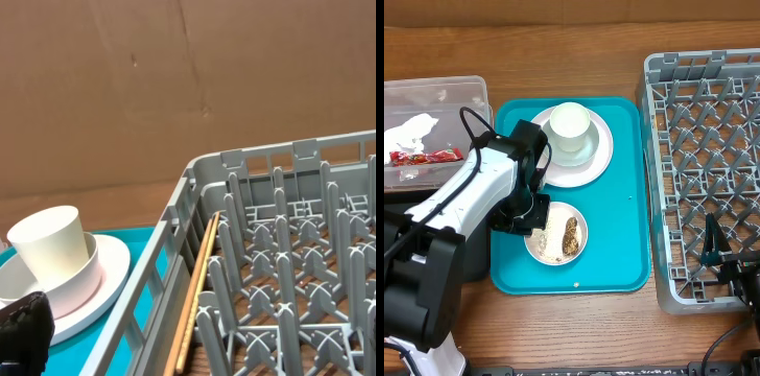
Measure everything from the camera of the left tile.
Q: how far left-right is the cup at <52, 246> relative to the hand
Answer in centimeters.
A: left 17.2 centimetres
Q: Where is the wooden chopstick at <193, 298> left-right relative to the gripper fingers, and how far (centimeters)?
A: left 1.9 centimetres
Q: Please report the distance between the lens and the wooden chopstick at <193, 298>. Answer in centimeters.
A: about 32.3 centimetres
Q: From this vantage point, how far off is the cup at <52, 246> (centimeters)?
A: about 36.0 centimetres
